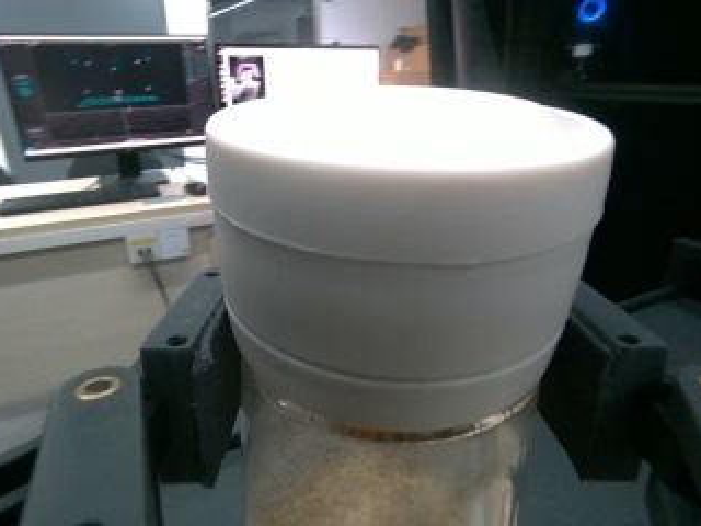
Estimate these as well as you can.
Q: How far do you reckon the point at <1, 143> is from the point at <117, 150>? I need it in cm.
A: 189.0cm
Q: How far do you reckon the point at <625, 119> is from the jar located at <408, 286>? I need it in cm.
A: 148.0cm
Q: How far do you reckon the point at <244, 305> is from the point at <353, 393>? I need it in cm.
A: 2.0cm
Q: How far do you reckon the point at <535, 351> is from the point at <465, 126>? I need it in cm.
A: 3.5cm
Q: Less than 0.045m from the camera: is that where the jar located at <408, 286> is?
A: nope
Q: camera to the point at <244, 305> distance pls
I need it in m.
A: 0.070m
